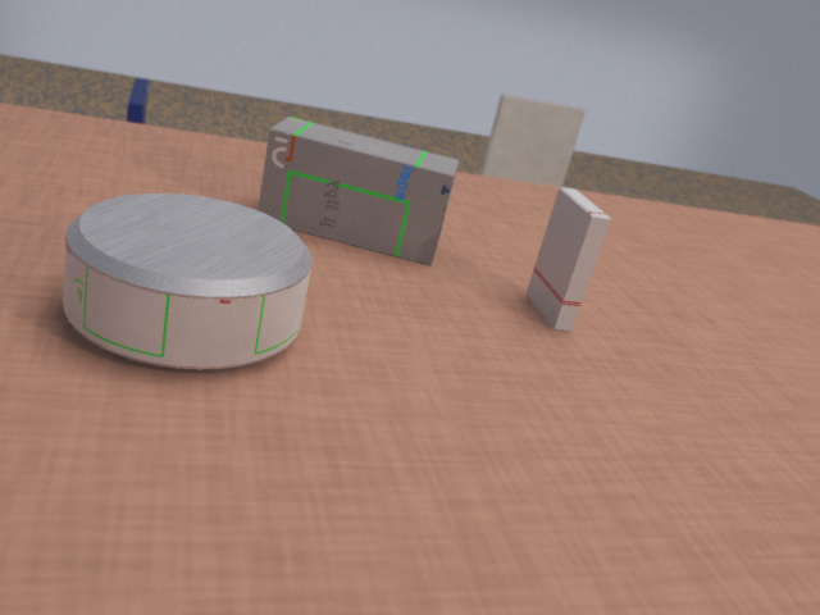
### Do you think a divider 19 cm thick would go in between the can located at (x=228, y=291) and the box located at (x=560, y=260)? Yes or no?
no

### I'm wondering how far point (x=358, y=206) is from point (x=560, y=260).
10 cm

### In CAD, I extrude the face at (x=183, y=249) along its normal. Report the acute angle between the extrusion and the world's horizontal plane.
90°

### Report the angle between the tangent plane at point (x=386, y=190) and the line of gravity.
0°

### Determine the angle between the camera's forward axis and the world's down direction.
65°

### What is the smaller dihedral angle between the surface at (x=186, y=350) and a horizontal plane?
90°

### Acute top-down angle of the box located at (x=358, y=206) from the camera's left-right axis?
8°

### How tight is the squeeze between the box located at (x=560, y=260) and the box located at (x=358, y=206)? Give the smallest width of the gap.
5 cm

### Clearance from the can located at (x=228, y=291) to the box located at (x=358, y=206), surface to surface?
7 cm

